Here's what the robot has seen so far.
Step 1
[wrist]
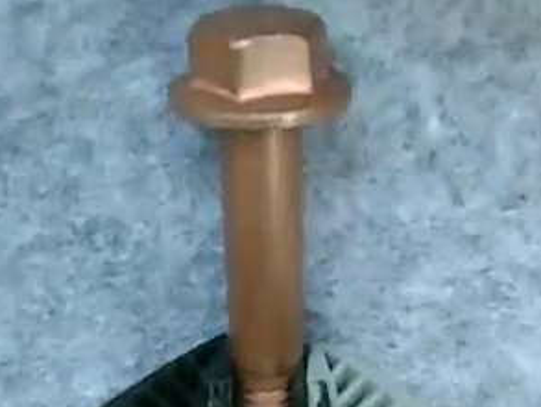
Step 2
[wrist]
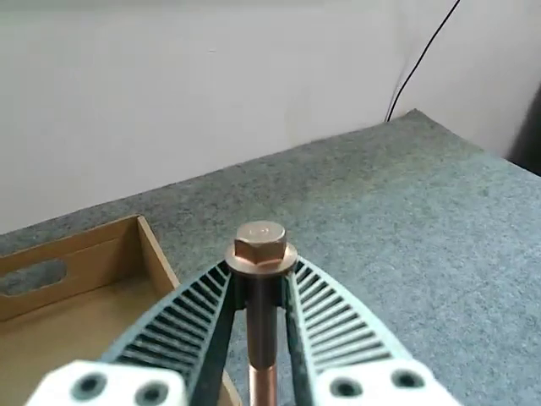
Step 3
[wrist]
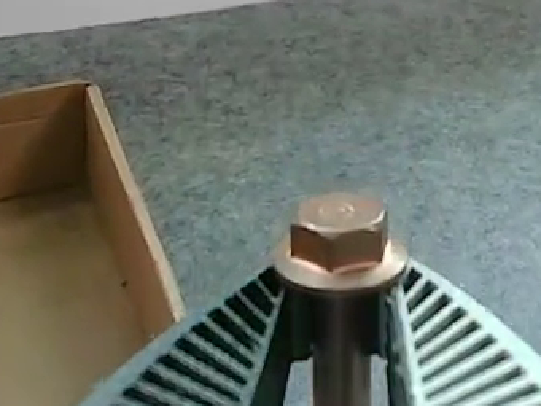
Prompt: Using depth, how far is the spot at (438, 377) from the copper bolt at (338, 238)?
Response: 2.7 centimeters

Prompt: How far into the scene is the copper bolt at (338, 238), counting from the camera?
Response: 10.8 centimeters

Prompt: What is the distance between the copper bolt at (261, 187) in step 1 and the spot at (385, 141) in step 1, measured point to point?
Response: 1.6 centimeters

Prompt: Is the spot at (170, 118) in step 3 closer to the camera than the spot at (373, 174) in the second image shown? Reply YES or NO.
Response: YES

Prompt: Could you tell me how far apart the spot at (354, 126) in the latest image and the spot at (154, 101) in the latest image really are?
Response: 11.7 centimeters

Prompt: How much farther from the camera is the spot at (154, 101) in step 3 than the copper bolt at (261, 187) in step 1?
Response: 31.7 centimeters

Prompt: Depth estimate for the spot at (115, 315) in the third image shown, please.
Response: 32.8 centimeters

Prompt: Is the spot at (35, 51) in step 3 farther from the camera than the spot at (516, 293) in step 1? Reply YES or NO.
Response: YES

